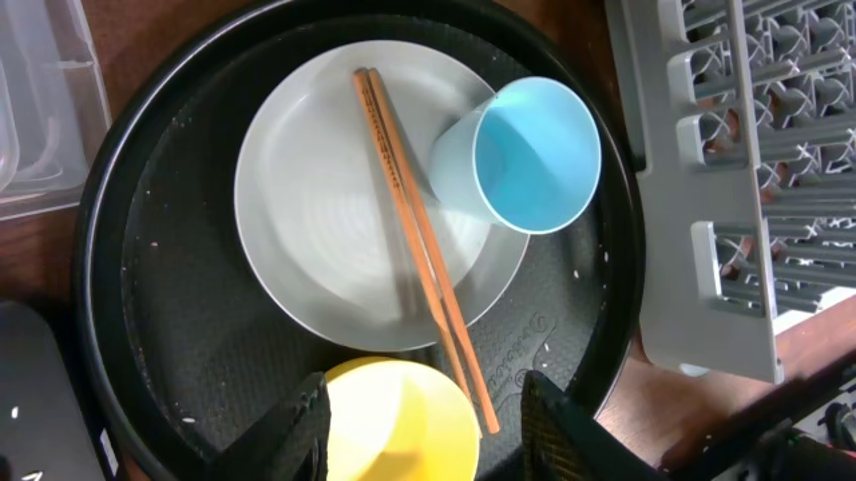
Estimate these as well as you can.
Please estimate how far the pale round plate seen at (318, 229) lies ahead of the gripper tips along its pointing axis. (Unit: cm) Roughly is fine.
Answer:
17 centimeters in the pointing direction.
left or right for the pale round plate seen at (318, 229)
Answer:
Left for the pale round plate seen at (318, 229).
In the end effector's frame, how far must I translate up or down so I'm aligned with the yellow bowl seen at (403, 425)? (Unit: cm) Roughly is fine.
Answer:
Go 17 centimeters down.
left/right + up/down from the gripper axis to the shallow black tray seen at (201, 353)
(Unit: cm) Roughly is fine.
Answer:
It's 13 centimeters left and 10 centimeters down.
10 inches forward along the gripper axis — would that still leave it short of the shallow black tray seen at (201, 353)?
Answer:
No
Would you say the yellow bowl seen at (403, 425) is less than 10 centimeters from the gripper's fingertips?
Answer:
No
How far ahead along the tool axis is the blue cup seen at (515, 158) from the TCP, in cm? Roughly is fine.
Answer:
21 centimeters in the pointing direction.
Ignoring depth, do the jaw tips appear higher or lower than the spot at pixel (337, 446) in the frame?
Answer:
The jaw tips are higher in the frame.
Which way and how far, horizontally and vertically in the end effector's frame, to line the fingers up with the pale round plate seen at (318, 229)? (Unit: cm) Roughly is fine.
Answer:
Shift 7 centimeters left and 4 centimeters down.
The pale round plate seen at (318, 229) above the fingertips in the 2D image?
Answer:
Yes.
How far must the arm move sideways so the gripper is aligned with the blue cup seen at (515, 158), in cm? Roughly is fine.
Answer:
From here, 6 centimeters right.
